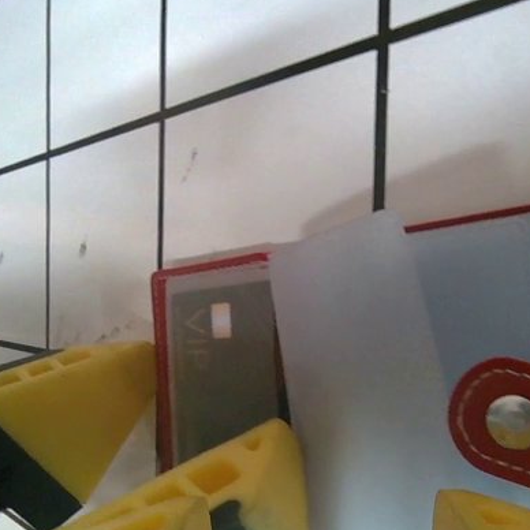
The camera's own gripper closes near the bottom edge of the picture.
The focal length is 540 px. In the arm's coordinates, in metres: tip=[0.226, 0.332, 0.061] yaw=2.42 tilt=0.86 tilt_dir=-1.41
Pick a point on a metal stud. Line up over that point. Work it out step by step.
Metal stud: pixel (514, 422)
Spot straight below the gripper: (430, 480)
Gap right in the picture ≈ 0.019 m
Gap up in the picture ≈ 0.014 m
Picture right, in the arm's axes = (cos(yaw), sin(yaw)) = (cos(2.42), sin(2.42)) = (-0.751, 0.661)
Picture up, in the arm's axes = (-sin(yaw), cos(yaw)) = (-0.661, -0.751)
Move = gap right × picture right + gap up × picture up = 0.019 × (-0.751, 0.661) + 0.014 × (-0.661, -0.751) = (-0.024, 0.002) m
Target = tip + move = (0.226, 0.332) + (-0.024, 0.002) = (0.202, 0.334) m
Distance to move = √((-0.024)² + 0.002²) = 0.024 m
Already lined up (within 0.02 m)? 0.024 ≥ 0.02, so no
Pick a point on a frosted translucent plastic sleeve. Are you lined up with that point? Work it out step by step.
Frosted translucent plastic sleeve: pixel (350, 400)
Spot straight below the gripper: (430, 480)
Gap right in the picture ≈ -0.020 m
Gap up in the picture ≈ 0.017 m
Picture right, in the arm's axes = (cos(yaw), sin(yaw)) = (cos(2.42), sin(2.42)) = (-0.751, 0.661)
Picture up, in the arm's axes = (-sin(yaw), cos(yaw)) = (-0.661, -0.751)
Move = gap right × picture right + gap up × picture up = -0.020 × (-0.751, 0.661) + 0.017 × (-0.661, -0.751) = (0.004, -0.026) m
Target = tip + move = (0.226, 0.332) + (0.004, -0.026) = (0.230, 0.306) m
Distance to move = √(0.004² + (-0.026)²) = 0.026 m
Lined up (within 0.02 m)? 0.026 ≥ 0.02, so no
